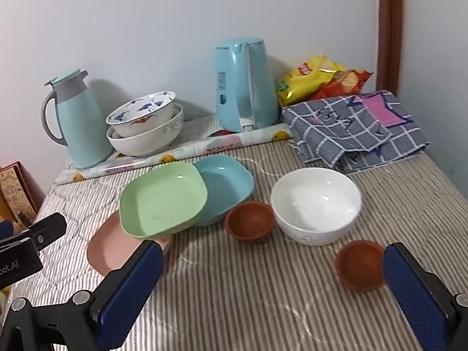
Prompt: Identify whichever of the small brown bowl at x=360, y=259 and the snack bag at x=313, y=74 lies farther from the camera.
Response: snack bag

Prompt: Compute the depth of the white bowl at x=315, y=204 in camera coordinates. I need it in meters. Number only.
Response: 0.387

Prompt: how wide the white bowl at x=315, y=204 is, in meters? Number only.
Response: 0.120

